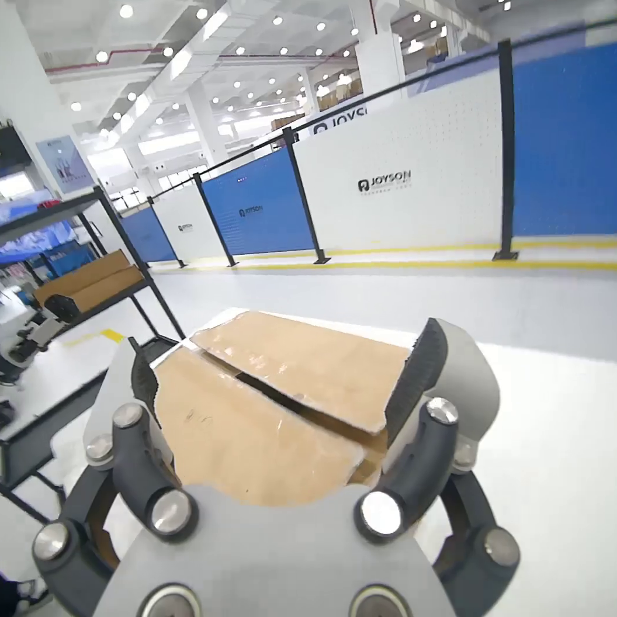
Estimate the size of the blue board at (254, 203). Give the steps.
Real span ~ 91.2 cm
Edge pixels: (243, 165), (269, 252)
Span in the image = sqrt((269 - 243)**2 + (252 - 165)**2) = 91 px
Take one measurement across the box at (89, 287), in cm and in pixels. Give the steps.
Real span ~ 13.7 cm
Edge pixels: (80, 267), (97, 304)
Span in the image = sqrt((97 - 80)**2 + (304 - 267)**2) = 41 px
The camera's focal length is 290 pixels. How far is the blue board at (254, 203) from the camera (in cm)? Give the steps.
Depth = focal length * real span / span in the image = 290 * 91.2 / 91 = 290.6 cm
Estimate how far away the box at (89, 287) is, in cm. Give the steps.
Depth = focal length * real span / span in the image = 290 * 13.7 / 41 = 96.9 cm
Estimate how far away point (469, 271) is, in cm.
174.9
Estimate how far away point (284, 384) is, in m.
0.275
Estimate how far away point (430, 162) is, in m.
1.802
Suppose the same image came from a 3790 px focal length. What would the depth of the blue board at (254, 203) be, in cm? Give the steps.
Depth = focal length * real span / span in the image = 3790 * 91.2 / 91 = 3798.3 cm
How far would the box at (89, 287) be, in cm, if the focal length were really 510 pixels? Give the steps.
Depth = focal length * real span / span in the image = 510 * 13.7 / 41 = 170.4 cm
